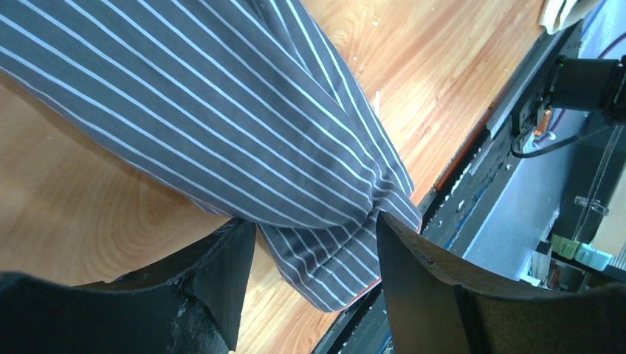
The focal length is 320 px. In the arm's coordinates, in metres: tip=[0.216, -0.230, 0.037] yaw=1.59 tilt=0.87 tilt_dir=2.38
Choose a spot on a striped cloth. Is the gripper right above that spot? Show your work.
Striped cloth: at (207, 86)
Spot straight below the gripper: (315, 217)
Error right in the image ≈ -0.044 m
Error up in the image ≈ 0.059 m
Image right, in the arm's axes = (cos(yaw), sin(yaw)) = (cos(1.59), sin(1.59)) = (-0.019, 1.000)
Image up, in the arm's axes = (-sin(yaw), cos(yaw)) = (-1.000, -0.019)
Move = error right · image right + error up · image up = -0.044 · (-0.019, 1.000) + 0.059 · (-1.000, -0.019) = (-0.058, -0.045) m
Goal = tip + move = (0.216, -0.230) + (-0.058, -0.045) = (0.158, -0.275) m
Distance to move = √((-0.058)² + (-0.045)²) = 0.073 m
Lined up (within 0.02 m)? 0.073 ≥ 0.02, so no
